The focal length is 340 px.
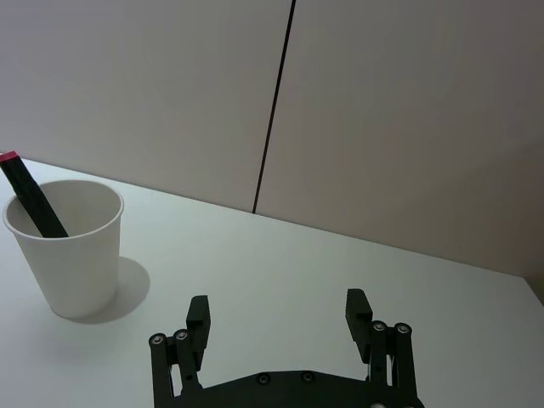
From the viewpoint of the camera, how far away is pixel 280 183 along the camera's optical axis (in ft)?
1.599

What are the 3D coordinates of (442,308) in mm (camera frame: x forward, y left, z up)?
(432, -224, -135)

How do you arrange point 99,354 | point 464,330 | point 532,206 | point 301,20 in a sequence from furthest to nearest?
point 532,206 > point 464,330 > point 301,20 > point 99,354

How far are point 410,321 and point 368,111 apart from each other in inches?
10.34

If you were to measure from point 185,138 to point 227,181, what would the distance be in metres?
0.086

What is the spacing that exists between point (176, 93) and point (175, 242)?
0.641 feet

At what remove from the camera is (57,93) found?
45.9 cm

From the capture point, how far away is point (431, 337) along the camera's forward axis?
15.46 inches

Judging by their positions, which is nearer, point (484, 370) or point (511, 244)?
point (484, 370)

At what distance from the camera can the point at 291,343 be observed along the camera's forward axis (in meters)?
0.352

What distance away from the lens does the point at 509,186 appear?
0.435 meters

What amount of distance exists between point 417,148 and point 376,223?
127mm

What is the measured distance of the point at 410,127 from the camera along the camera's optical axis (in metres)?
0.414

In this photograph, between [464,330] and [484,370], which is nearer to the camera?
[484,370]

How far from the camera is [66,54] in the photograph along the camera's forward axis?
1.405ft

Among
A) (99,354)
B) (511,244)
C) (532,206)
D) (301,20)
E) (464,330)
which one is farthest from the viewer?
(511,244)

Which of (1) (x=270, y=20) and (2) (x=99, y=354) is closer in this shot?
(2) (x=99, y=354)

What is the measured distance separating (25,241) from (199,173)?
0.879 ft

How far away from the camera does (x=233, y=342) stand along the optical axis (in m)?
0.340

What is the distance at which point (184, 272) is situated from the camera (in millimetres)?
400

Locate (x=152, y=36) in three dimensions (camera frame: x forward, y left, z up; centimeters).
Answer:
(40.1, 14.3, 20.3)

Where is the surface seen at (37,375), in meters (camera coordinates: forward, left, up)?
(0.283, 0.199, -0.146)

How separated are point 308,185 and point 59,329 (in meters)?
0.339
